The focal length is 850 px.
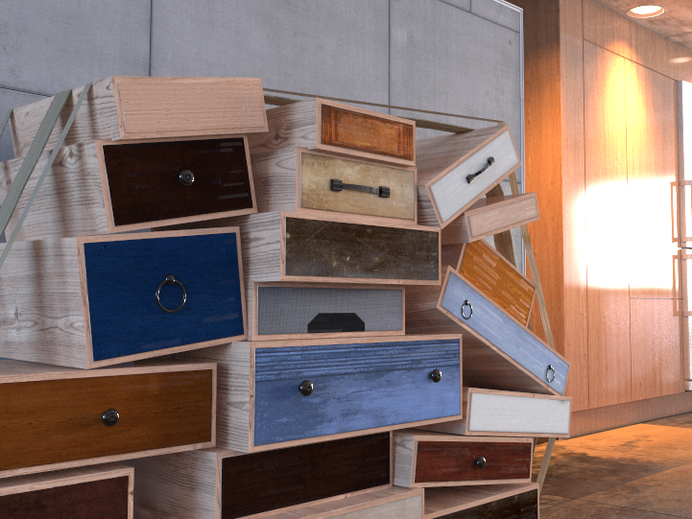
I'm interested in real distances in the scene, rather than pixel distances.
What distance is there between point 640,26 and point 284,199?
460cm

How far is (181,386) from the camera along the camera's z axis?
5.78 ft

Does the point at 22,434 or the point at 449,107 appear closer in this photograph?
the point at 22,434

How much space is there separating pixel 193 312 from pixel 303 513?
0.51m

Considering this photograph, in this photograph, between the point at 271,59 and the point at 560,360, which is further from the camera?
the point at 271,59

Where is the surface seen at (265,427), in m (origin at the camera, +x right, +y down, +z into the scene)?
(-0.17, 0.35, 1.82)

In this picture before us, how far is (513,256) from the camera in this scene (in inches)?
105

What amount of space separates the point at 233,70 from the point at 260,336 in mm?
1147

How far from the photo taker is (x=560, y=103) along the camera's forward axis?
4.94 m

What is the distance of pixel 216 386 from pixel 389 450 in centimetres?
54

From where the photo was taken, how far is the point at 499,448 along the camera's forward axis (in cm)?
237

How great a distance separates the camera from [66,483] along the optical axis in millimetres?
1596

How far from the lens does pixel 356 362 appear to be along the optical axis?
2010 mm

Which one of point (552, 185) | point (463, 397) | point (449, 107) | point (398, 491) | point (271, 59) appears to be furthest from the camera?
point (552, 185)

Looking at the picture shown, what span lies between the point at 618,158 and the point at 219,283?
4170 millimetres

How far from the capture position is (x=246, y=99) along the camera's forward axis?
72.9 inches

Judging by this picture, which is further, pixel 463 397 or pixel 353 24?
pixel 353 24

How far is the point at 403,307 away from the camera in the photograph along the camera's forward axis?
7.22 ft

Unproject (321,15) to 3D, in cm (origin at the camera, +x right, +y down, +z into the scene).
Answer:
(-9, -85, 298)

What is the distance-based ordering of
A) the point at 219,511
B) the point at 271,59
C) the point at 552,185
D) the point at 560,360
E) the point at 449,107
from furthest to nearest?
the point at 552,185 > the point at 449,107 > the point at 271,59 > the point at 560,360 > the point at 219,511

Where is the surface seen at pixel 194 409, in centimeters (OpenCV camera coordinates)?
(-31, 31, 178)

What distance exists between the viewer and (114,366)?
172 cm

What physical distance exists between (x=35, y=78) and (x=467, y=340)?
1349 millimetres
